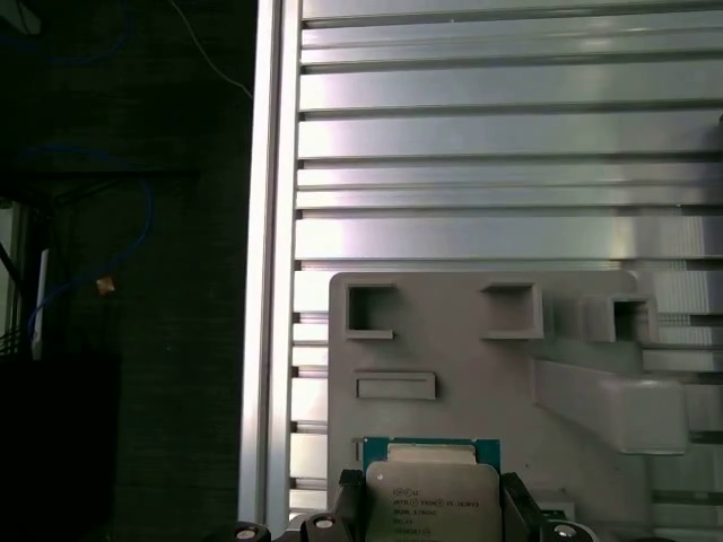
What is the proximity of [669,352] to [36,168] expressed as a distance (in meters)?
1.56

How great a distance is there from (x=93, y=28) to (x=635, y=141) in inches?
61.55

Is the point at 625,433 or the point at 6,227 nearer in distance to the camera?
the point at 625,433

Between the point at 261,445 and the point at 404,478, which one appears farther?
the point at 261,445

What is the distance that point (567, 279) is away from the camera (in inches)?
12.47

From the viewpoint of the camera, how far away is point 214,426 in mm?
1148

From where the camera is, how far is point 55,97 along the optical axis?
1311mm

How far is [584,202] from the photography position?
327 millimetres

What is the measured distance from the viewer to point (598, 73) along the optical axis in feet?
1.10

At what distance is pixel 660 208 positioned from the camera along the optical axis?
12.65 inches

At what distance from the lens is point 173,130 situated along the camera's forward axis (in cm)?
126.4

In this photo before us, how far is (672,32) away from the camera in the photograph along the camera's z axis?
334mm

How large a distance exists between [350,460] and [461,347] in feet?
0.36

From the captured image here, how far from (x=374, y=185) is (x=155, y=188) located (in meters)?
1.09

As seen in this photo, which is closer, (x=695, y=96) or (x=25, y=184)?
(x=695, y=96)

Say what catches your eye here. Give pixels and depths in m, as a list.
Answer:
- cpu [428, 494]: 0.119 m
- flat grey plastic tray [476, 384]: 0.312 m

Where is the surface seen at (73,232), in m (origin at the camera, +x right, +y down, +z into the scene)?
(-0.813, -0.125, 1.250)

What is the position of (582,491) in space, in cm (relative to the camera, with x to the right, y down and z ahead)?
(14.9, 14.5, 29.8)
